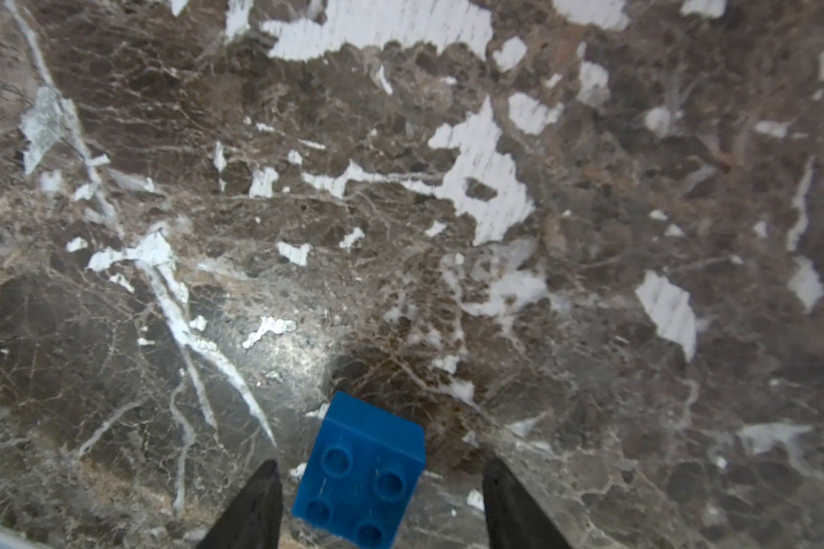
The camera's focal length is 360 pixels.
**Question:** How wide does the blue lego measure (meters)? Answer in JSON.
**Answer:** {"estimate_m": 0.03}

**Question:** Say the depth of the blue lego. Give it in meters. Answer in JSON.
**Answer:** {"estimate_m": 0.10}

